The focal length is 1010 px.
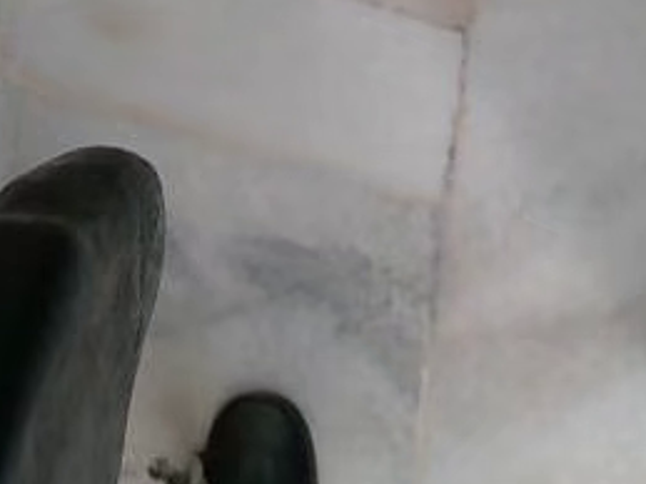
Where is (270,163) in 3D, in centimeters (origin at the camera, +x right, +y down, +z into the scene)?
(-3.5, -5.3, 66.6)

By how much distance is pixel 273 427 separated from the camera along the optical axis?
64.8 centimetres

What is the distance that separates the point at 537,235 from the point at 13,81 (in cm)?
36.7

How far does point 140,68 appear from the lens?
0.671 metres

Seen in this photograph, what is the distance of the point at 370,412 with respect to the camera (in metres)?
0.667

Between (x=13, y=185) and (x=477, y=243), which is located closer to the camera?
(x=13, y=185)

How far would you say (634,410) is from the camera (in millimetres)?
661

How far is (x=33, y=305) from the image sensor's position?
0.068m

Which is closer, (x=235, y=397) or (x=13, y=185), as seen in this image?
(x=13, y=185)

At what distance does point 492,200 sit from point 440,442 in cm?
16.0

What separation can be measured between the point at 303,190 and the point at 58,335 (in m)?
0.598

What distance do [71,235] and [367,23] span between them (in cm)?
60.6

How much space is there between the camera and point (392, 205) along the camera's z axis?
66.3 cm

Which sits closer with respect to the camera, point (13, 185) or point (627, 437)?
point (13, 185)

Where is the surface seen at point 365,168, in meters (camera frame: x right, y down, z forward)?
(0.028, -0.050, 0.663)

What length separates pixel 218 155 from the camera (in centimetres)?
66.8

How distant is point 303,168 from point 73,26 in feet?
0.605

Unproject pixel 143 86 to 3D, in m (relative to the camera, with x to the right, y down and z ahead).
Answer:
(-0.121, -0.106, 0.671)

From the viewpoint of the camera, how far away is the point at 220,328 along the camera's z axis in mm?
670

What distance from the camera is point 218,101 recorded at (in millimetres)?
667

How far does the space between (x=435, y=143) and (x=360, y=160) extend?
51mm
